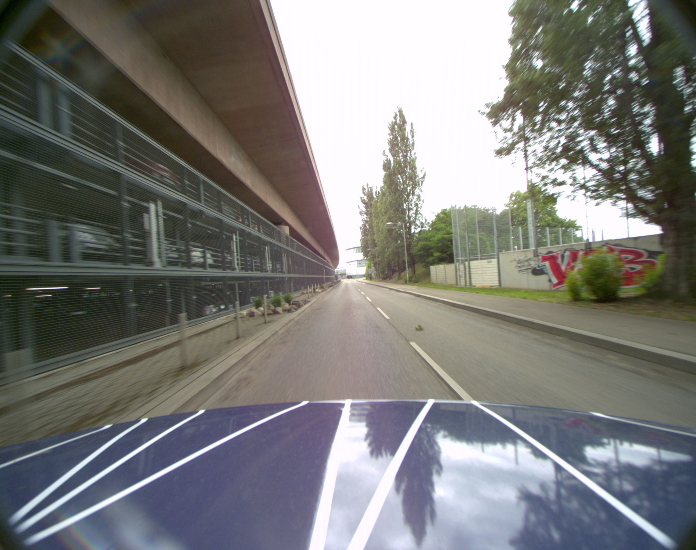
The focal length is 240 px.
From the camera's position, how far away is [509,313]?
8.26 m

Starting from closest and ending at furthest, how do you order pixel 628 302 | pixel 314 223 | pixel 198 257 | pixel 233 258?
1. pixel 628 302
2. pixel 198 257
3. pixel 233 258
4. pixel 314 223

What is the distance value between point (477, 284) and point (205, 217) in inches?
750

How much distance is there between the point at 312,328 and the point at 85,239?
594 centimetres

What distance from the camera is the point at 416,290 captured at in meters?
21.5

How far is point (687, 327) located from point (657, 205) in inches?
167

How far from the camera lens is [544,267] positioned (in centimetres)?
1508

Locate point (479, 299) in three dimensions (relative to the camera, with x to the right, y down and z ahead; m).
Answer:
(6.59, 1.11, 12.34)

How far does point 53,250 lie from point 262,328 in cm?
478

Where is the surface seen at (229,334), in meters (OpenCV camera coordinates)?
(-3.64, 1.73, 7.43)

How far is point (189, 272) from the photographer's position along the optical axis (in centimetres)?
867

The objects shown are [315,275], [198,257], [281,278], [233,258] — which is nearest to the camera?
[198,257]

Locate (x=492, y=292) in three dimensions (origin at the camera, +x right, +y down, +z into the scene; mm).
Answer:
(9517, 949, 16293)

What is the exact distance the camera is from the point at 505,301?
37.3 ft

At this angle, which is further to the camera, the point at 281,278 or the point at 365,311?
the point at 281,278

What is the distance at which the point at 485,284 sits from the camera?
1888cm

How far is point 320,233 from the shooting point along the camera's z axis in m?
46.5

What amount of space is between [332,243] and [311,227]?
22.9 metres

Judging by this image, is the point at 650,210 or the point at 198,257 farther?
the point at 198,257

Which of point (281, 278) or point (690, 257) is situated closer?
point (690, 257)

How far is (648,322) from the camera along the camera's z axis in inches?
249

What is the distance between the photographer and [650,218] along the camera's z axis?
781 cm

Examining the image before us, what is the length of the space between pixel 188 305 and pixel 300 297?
1256 cm
